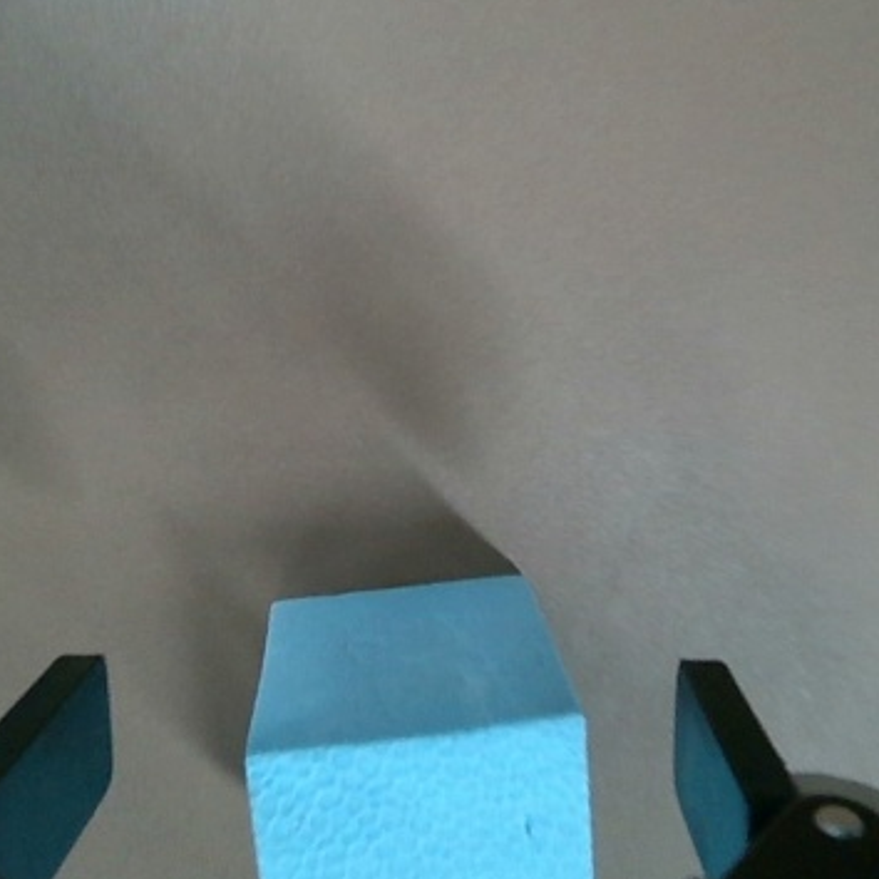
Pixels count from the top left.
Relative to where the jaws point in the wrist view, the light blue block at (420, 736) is 0.5 centimeters down.
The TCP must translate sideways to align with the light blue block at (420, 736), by 0.5 centimeters right.
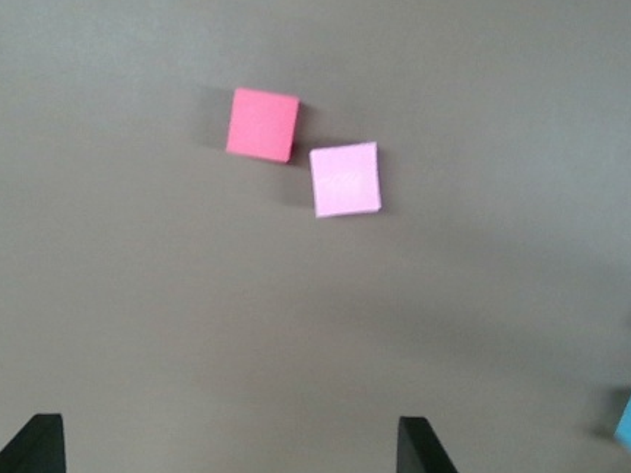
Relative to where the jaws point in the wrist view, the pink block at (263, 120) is 13.7 centimeters up.
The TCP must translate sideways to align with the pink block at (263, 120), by 0.7 centimeters right.
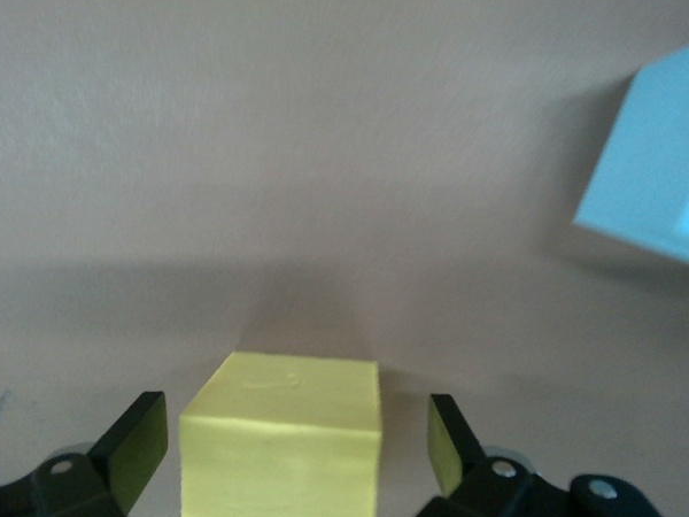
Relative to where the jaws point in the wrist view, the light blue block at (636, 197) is 8.1 centimeters up.
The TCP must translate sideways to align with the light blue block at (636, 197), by 11.1 centimeters right.
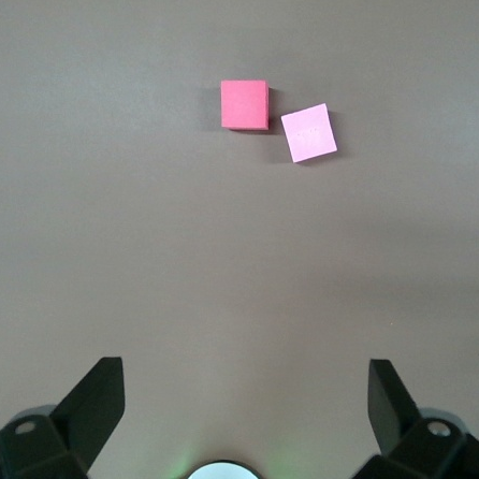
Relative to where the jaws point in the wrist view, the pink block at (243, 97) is 19.6 centimeters up.
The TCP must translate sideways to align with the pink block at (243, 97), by 2.8 centimeters left.
